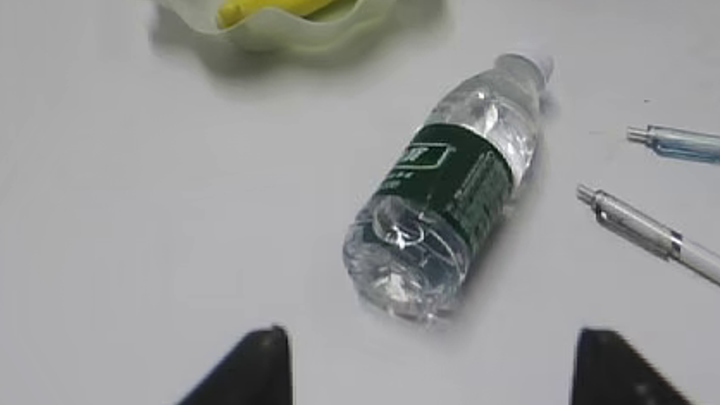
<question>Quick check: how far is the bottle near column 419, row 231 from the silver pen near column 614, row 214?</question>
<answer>11.7cm</answer>
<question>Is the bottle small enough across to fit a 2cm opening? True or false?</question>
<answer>False</answer>
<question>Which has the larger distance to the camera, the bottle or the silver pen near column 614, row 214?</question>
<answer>The silver pen</answer>
